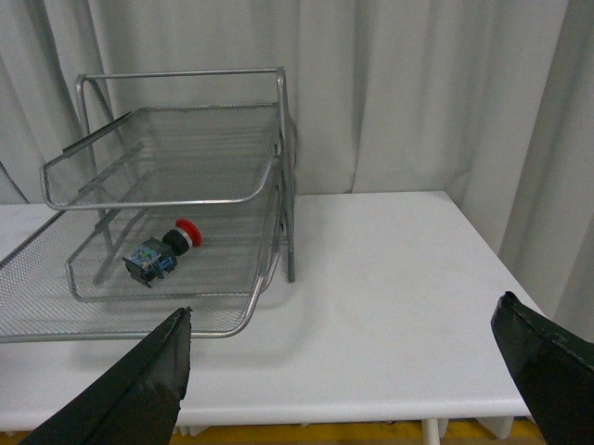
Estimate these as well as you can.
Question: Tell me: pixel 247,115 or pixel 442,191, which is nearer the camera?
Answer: Pixel 247,115.

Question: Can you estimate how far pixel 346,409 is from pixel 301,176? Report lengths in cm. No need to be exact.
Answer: 47cm.

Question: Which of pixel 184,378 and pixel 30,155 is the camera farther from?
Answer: Pixel 30,155.

